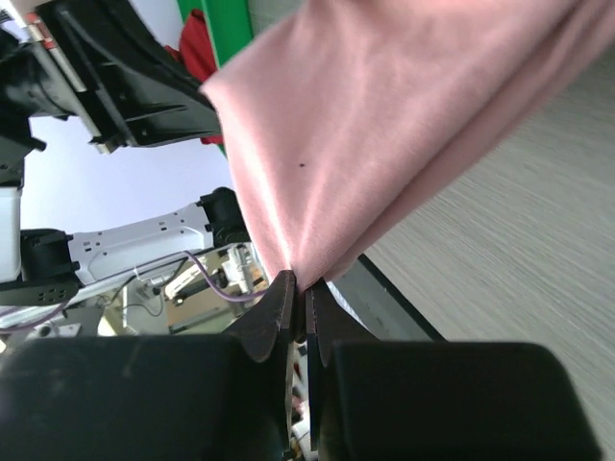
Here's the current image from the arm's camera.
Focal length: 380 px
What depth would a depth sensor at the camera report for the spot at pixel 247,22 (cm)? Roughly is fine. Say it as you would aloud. fifty-four centimetres
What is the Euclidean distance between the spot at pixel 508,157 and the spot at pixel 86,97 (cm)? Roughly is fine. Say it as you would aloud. twenty-eight centimetres
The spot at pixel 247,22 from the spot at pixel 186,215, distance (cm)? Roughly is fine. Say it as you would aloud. thirty centimetres
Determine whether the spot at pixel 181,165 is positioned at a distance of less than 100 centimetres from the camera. yes
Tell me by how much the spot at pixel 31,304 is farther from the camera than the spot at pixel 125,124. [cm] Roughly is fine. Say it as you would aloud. twenty-two centimetres
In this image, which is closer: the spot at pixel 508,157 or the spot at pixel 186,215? the spot at pixel 508,157
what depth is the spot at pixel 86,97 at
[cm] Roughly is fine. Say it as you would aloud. twenty-six centimetres
